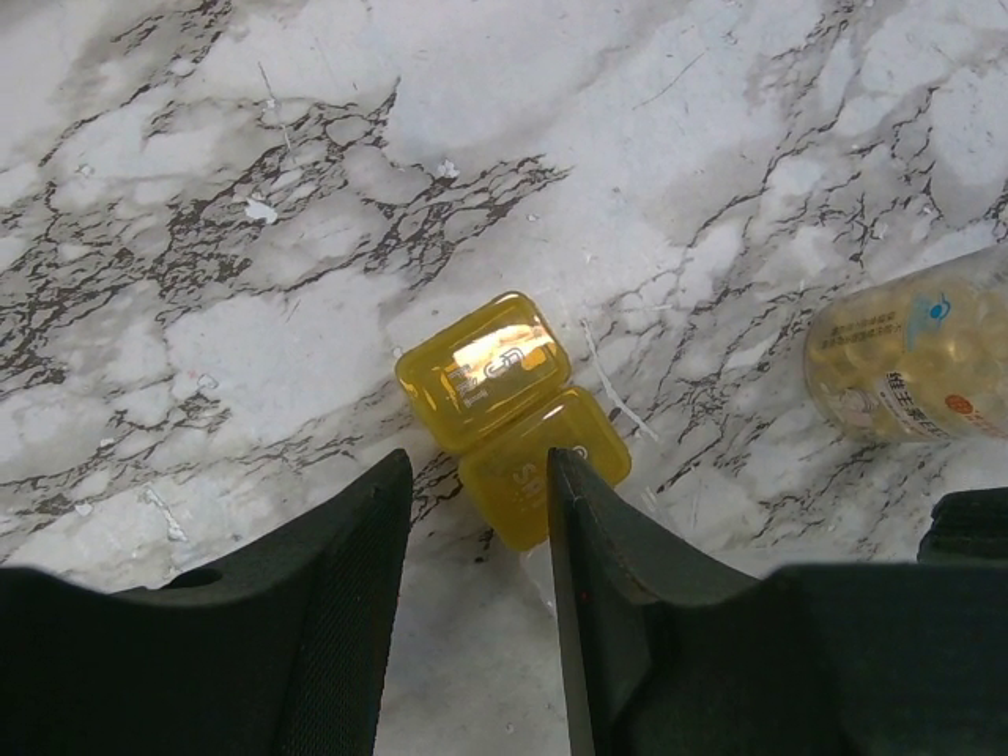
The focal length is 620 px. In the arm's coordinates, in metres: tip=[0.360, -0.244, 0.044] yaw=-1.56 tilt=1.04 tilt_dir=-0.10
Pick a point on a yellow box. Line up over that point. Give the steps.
Yellow box: pixel (481, 370)
Where the gripper would land: (478, 463)
Offset right in the image ≈ 0.000 m
Offset up in the image ≈ 0.023 m
Image right, in the arm's axes = (cos(yaw), sin(yaw)) = (cos(-1.56), sin(-1.56)) = (0.011, -1.000)
Image up, in the arm's axes = (-sin(yaw), cos(yaw)) = (1.000, 0.011)
Move = offset right × image right + offset up × image up = 0.000 × (0.011, -1.000) + 0.023 × (1.000, 0.011) = (0.023, 0.000) m
Goal = tip + move = (0.360, -0.244) + (0.023, 0.000) = (0.383, -0.244) m
Length of the move = √(0.023² + 0.000²) = 0.023 m
Lined up to begin with (within 0.02 m)? 0.023 ≥ 0.02, so no
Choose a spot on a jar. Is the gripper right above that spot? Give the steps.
Jar: pixel (914, 363)
Where the gripper would land: (478, 463)
Offset right in the image ≈ 0.111 m
Offset up in the image ≈ 0.026 m
Image right, in the arm's axes = (cos(yaw), sin(yaw)) = (cos(-1.56), sin(-1.56)) = (0.011, -1.000)
Image up, in the arm's axes = (-sin(yaw), cos(yaw)) = (1.000, 0.011)
Move = offset right × image right + offset up × image up = 0.111 × (0.011, -1.000) + 0.026 × (1.000, 0.011) = (0.027, -0.111) m
Goal = tip + move = (0.360, -0.244) + (0.027, -0.111) = (0.387, -0.355) m
Length of the move = √(0.027² + (-0.111)²) = 0.114 m
Lined up (within 0.02 m)? 0.114 ≥ 0.02, so no
